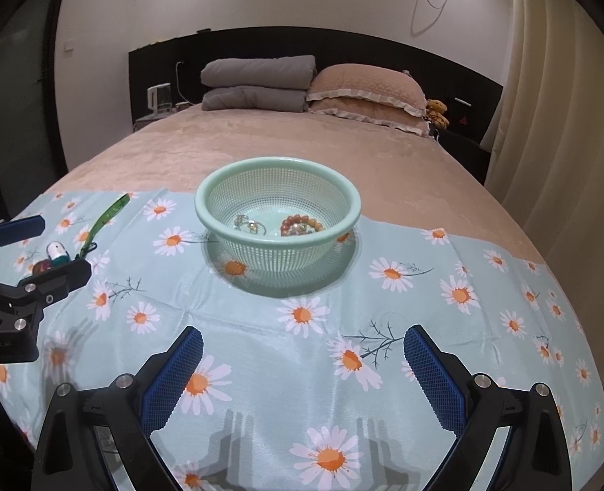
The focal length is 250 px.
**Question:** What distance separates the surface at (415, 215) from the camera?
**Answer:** Roughly 44.4 centimeters from the viewpoint.

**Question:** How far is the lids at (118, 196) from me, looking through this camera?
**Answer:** I can't tell, because I don't see any lids.

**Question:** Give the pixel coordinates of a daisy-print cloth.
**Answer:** (403, 313)

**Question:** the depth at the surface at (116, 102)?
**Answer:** 144.6 centimeters, roughly.

